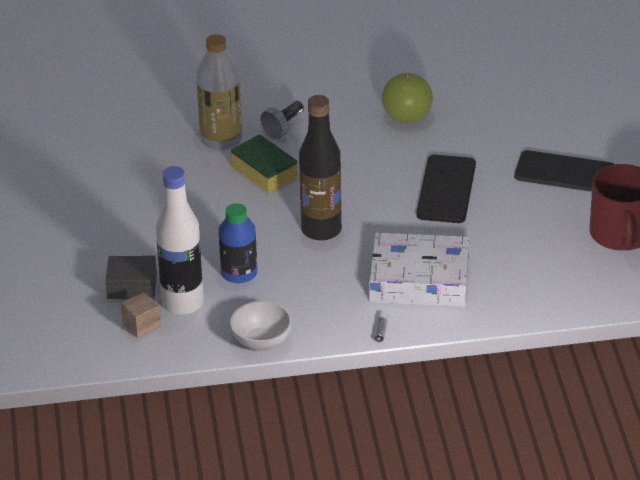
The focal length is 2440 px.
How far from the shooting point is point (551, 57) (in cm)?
391.0

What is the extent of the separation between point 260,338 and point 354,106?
1.839 feet

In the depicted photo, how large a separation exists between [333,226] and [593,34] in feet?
2.169

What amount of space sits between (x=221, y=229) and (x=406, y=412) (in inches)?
37.66

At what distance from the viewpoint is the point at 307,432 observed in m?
4.276

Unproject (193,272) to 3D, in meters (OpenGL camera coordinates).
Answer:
(-0.177, -0.045, -3.408)

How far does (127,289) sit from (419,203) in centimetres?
46.5

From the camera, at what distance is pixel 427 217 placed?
141.47 inches

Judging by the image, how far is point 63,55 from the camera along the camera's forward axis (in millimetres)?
3939

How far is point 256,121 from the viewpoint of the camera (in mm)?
3793

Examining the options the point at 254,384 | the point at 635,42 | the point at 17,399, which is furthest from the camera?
the point at 254,384

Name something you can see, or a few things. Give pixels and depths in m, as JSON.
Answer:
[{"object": "bottle", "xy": [320, 175], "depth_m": 3.491}]

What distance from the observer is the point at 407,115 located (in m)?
3.745

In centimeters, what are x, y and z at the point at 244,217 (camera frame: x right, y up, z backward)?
(-10.6, 3.2, -344.2)

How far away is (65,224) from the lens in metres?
3.607

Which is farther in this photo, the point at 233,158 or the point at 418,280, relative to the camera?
the point at 233,158

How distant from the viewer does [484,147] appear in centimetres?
373.2
